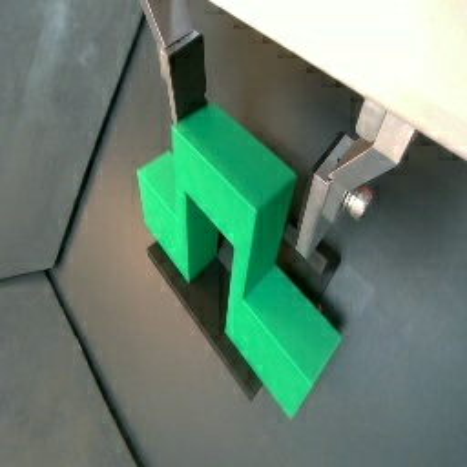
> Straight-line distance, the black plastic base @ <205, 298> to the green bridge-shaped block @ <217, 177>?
around 98 mm
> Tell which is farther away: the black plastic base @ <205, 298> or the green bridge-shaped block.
the black plastic base
